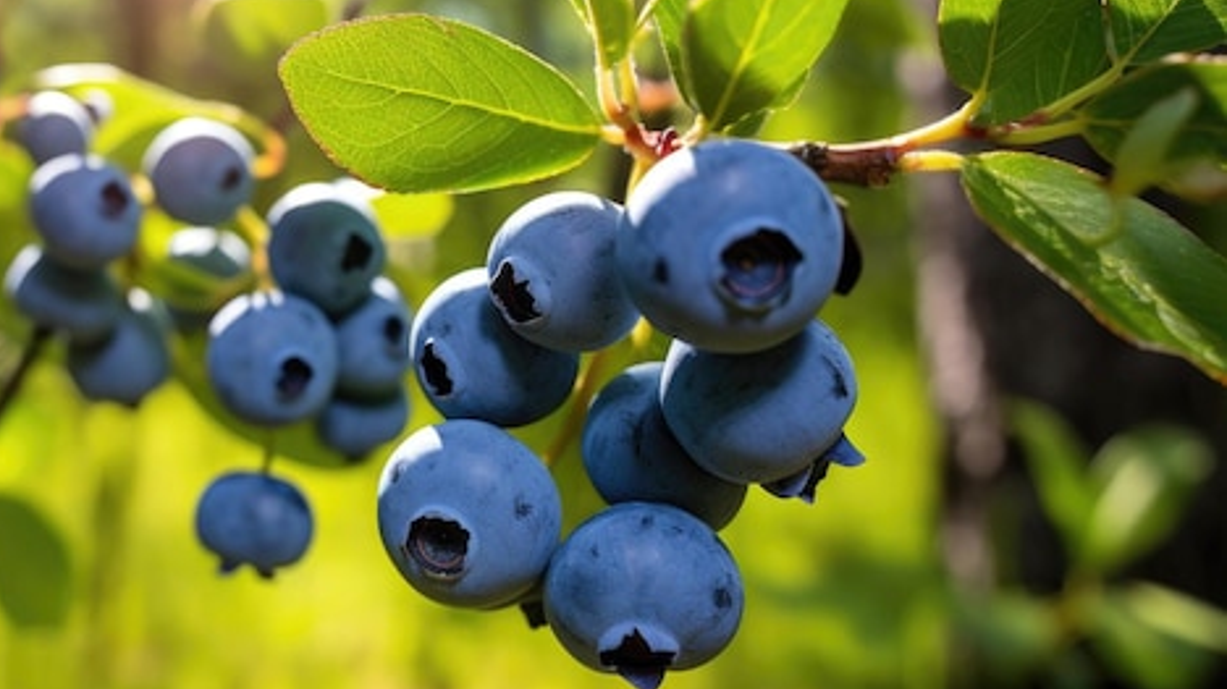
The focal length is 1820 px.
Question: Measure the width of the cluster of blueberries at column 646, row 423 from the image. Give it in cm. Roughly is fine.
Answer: I'd estimate 3 centimetres.

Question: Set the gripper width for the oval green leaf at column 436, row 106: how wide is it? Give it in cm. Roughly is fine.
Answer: Probably around 1 centimetre.

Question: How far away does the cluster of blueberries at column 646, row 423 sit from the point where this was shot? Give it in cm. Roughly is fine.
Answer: Approximately 12 centimetres.

